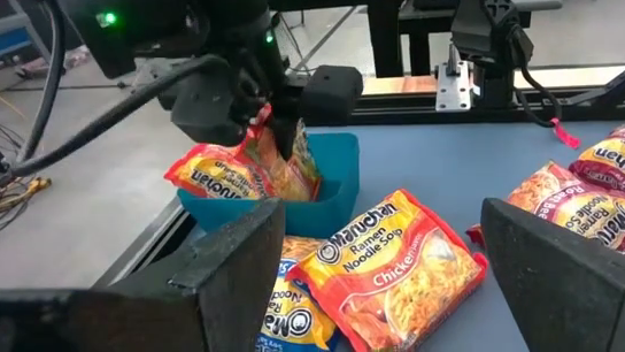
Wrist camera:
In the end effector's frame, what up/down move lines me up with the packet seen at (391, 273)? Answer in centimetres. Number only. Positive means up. -14.4
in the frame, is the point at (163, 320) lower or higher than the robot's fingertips lower
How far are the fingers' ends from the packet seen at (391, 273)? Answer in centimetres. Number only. 21.2
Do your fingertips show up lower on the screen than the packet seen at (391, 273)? no
